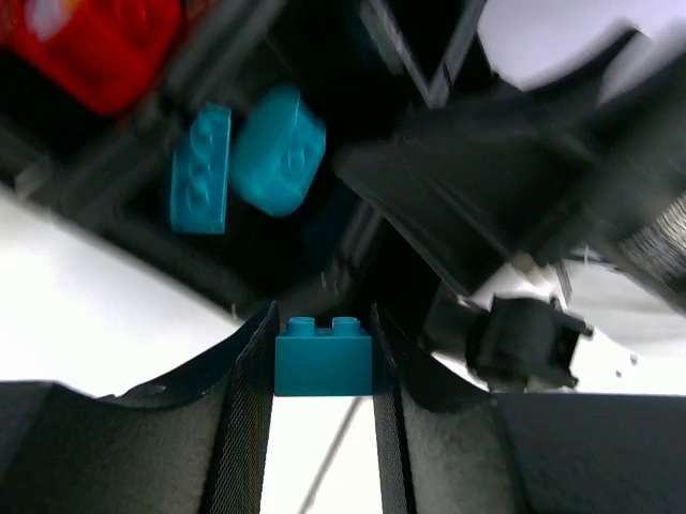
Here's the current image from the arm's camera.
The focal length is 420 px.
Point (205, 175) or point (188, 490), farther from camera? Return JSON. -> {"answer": "point (205, 175)"}
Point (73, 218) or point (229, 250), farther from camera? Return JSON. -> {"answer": "point (229, 250)"}
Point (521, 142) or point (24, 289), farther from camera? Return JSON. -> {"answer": "point (24, 289)"}
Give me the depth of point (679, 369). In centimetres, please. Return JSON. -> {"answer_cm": 106}
